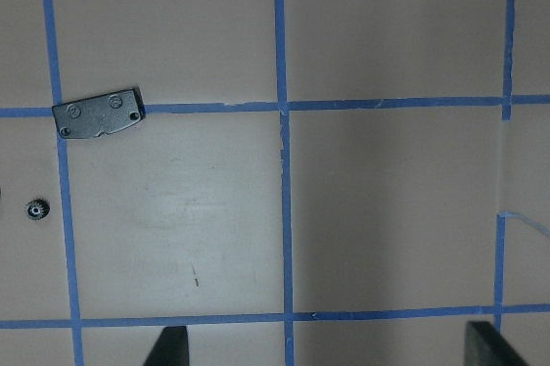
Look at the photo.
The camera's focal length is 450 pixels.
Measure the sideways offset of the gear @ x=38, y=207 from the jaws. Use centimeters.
Left by 28.5 centimeters.
